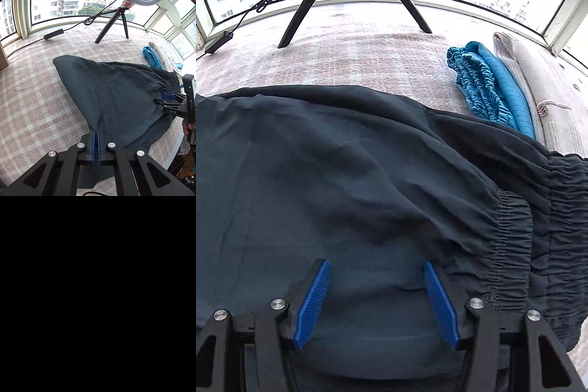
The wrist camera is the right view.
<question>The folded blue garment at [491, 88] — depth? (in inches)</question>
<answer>7</answer>
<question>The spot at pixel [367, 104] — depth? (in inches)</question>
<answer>6</answer>
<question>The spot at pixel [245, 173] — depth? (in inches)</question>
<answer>5</answer>
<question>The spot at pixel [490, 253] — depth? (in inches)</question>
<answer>5</answer>
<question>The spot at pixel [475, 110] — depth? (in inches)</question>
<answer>7</answer>
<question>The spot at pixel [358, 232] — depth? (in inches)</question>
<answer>5</answer>
